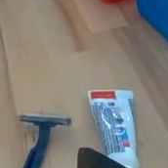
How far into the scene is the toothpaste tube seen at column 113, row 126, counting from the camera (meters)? Approximately 0.242 m.
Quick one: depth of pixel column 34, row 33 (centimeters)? 35.2 cm, roughly.
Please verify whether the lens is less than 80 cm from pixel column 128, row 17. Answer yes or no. Yes.
